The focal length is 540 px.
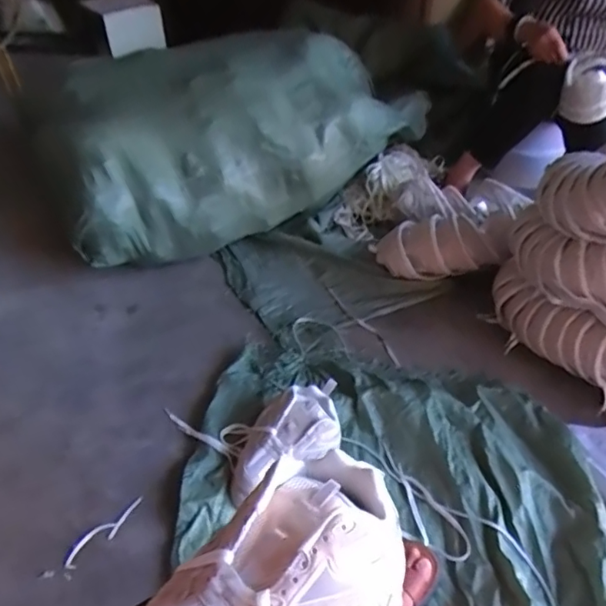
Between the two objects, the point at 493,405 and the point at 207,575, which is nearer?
the point at 207,575

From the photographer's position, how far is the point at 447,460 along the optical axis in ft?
3.103

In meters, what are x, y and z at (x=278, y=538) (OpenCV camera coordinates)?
(-0.018, 0.173, 0.398)

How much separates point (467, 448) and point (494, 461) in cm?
5.1

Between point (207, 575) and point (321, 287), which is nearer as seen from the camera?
point (207, 575)

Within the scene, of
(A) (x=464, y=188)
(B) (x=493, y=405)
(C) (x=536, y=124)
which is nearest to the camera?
(B) (x=493, y=405)

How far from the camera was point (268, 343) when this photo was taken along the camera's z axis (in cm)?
113.4

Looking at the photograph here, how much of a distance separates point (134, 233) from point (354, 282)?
509 millimetres

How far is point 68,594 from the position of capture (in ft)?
2.690

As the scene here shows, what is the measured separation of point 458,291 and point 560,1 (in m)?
0.723

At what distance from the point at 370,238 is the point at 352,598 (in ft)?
3.653

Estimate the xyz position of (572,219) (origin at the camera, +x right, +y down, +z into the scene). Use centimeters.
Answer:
(47.7, -14.8, 96.1)

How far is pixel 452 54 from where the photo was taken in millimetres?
1583

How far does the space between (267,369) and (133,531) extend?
1.241 ft

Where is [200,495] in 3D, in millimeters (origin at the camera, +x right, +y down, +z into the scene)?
(-171, 322, 907)

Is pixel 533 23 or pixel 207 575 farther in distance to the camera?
pixel 533 23

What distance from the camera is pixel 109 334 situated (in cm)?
115.5

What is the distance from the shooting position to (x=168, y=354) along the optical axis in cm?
114.2

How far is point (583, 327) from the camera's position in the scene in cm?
105.0

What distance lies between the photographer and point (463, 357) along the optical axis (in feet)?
3.800

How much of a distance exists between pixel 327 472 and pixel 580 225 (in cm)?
73.3

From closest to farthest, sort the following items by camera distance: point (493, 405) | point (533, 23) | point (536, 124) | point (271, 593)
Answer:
point (271, 593)
point (493, 405)
point (533, 23)
point (536, 124)

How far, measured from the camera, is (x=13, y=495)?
907 mm
